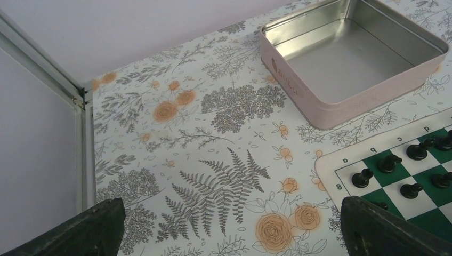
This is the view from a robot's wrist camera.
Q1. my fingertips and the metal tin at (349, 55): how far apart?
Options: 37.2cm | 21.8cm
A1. 37.2cm

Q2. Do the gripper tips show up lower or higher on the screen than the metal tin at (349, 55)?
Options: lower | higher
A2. lower

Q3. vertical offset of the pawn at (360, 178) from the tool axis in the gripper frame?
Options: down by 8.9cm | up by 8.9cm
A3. down by 8.9cm

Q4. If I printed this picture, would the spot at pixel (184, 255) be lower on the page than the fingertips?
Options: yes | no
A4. yes

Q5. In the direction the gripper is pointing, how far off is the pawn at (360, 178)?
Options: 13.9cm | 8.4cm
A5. 13.9cm

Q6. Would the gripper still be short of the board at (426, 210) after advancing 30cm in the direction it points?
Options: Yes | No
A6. No

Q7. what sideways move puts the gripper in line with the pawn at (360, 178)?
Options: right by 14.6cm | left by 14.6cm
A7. right by 14.6cm

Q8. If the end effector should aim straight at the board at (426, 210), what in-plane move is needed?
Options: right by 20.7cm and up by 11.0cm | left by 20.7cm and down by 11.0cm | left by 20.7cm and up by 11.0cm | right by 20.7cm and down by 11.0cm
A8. right by 20.7cm and down by 11.0cm

